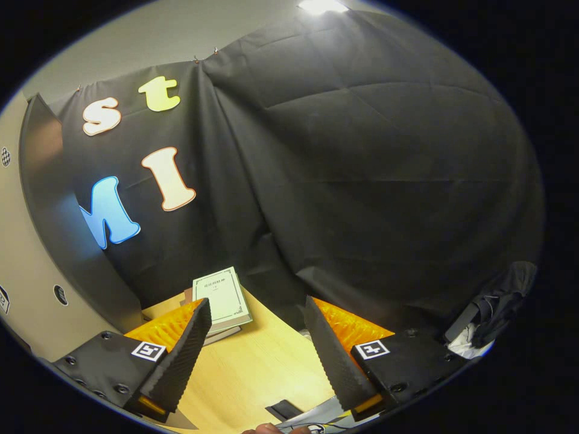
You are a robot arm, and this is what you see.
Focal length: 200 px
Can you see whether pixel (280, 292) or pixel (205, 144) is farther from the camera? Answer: Pixel (280, 292)
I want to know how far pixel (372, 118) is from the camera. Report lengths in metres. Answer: 0.493 metres
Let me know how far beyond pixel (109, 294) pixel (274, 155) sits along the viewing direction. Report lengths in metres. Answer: 0.434 metres
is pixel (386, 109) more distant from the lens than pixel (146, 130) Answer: No
